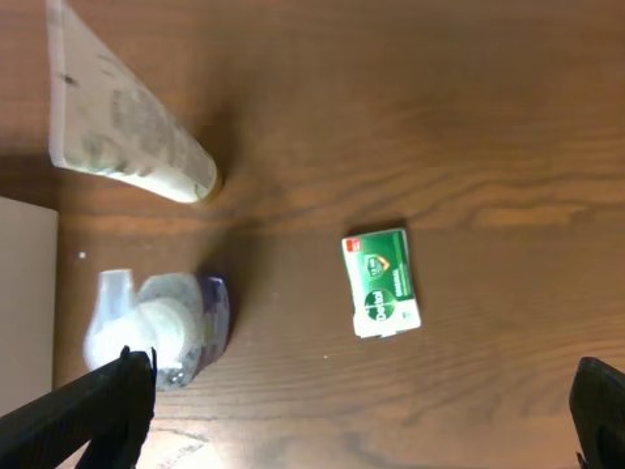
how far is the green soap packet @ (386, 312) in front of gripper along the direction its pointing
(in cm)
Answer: 23.0
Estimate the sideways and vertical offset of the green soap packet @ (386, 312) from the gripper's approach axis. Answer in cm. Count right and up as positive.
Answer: +2.0, -14.1
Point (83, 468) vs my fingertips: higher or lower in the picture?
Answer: lower
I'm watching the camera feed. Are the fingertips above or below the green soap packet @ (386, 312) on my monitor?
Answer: below
